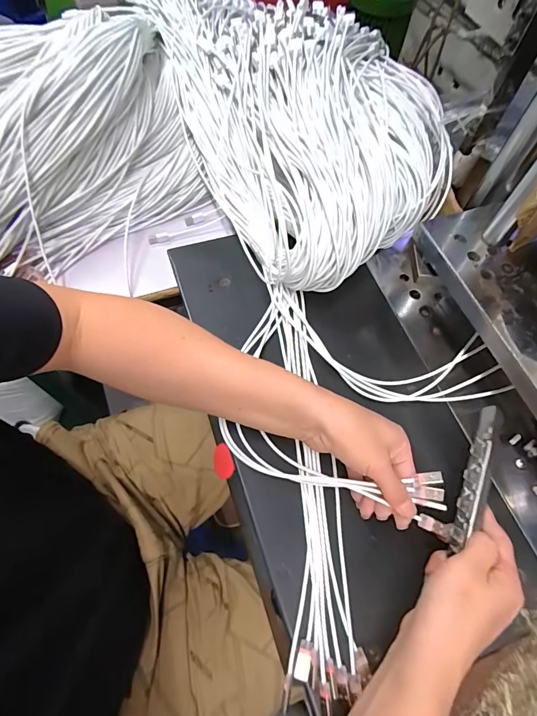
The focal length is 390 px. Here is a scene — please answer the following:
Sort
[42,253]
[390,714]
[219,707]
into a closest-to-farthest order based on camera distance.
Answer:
1. [390,714]
2. [219,707]
3. [42,253]

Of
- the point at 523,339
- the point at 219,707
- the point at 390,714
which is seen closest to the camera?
the point at 390,714

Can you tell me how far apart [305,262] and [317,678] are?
39.7 cm

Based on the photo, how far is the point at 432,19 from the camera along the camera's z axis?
161.3 centimetres

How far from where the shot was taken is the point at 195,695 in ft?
1.473

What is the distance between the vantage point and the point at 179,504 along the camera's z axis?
0.594 m

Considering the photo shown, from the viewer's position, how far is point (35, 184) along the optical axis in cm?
48.8

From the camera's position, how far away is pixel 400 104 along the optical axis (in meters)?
0.501

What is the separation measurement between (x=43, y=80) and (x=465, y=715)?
30.61 inches

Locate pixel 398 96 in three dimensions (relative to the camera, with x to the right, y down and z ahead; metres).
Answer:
(0.167, -0.335, 0.503)

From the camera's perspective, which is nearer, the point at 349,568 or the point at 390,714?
the point at 390,714

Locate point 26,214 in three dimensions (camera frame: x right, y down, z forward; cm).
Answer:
(-30.9, -18.3, 50.0)

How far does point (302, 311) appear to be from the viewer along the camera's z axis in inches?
19.43

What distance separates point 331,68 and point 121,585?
637mm

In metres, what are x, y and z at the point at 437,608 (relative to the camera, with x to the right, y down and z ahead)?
(0.129, 0.191, 0.298)

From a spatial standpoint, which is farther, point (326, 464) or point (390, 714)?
point (326, 464)

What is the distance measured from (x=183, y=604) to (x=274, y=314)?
38.9cm

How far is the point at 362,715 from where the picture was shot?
0.940ft

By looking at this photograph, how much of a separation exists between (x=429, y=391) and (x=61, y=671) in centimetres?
41.9

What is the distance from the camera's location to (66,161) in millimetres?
500

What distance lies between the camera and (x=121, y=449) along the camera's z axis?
0.549 m

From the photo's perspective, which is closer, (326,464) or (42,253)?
(326,464)

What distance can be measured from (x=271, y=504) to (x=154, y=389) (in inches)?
6.48
